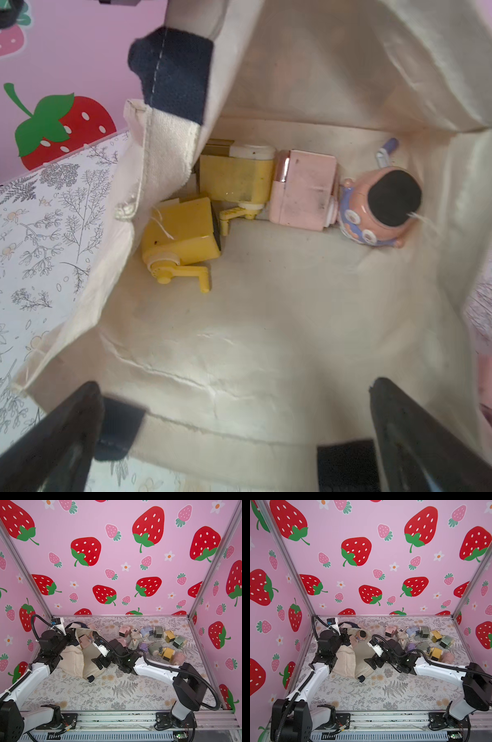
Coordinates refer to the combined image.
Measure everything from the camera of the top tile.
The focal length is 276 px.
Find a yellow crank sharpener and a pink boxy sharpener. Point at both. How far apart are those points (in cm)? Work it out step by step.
Yellow crank sharpener: pixel (182, 238), depth ≈ 28.6 cm
Pink boxy sharpener: pixel (304, 191), depth ≈ 28.6 cm
Offset in the image plane ≈ 13.5 cm
Depth offset = 28.6 - 28.6 = 0.0 cm
Straight-line distance = √(offset in the image plane² + depth offset²) = √(13.5² + 0.0²) = 13.5 cm
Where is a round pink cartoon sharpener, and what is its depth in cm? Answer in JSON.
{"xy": [377, 209], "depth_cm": 24.9}
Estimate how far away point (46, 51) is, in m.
0.406
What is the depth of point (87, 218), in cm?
38.1
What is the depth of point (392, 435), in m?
0.084
